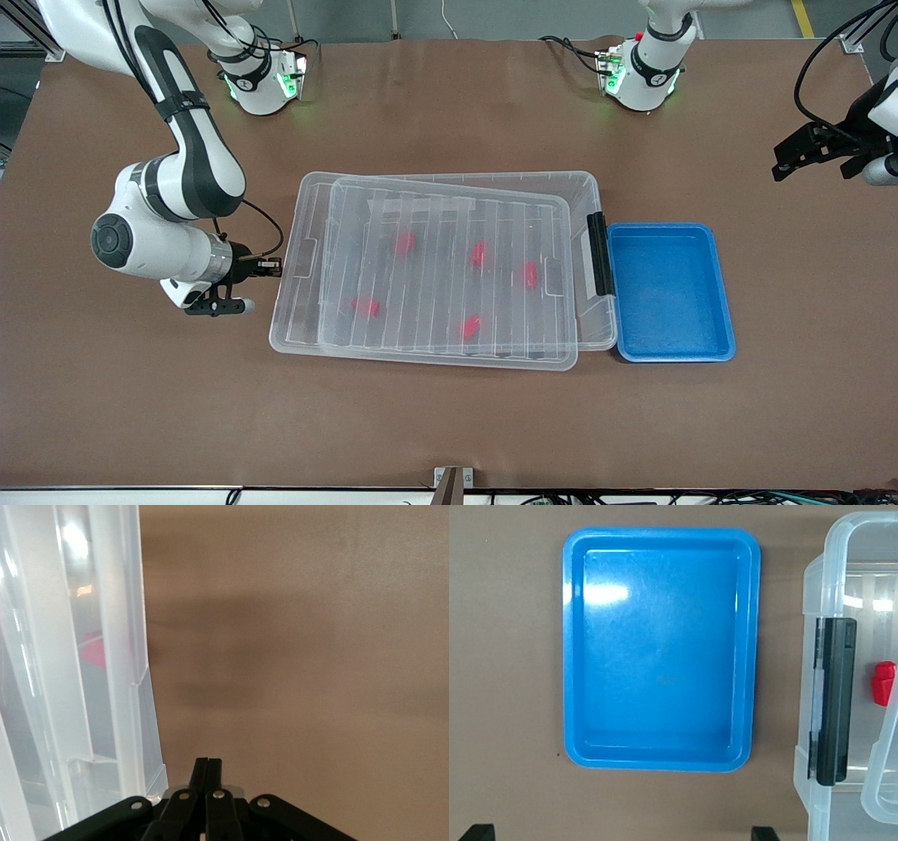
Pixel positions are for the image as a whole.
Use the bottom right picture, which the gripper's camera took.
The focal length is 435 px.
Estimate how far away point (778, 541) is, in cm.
59.6
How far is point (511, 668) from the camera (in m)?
0.639
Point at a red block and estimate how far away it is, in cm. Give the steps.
Location: (880, 681)
Opposite edges: (876, 702), (886, 661)
Size in the image = √((886 - 876)² + (702 - 661)²) = 42 px
Actual size ≈ 5.8 cm
Depth = focal length · actual size / size in the image = 435 · 5.8 / 42 = 60.1 cm
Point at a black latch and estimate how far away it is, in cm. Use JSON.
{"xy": [833, 700], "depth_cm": 45.0}
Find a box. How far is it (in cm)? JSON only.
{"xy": [827, 840], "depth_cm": 48.5}
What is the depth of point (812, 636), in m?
0.586
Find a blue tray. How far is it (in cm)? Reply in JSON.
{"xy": [574, 640], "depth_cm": 61.2}
